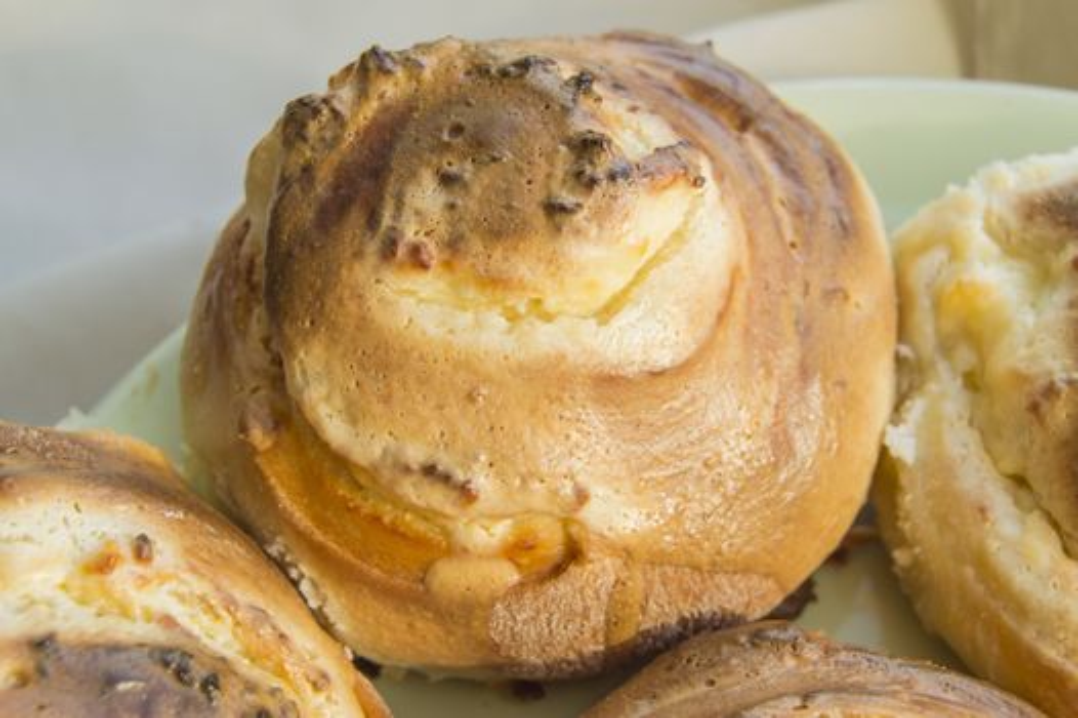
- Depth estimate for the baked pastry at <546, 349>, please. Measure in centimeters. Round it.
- Approximately 26 cm.
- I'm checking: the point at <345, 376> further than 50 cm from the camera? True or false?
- False.
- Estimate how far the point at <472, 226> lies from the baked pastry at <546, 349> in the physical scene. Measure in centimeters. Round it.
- Looks like 2 cm.
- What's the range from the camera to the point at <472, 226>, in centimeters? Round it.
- Roughly 26 cm.
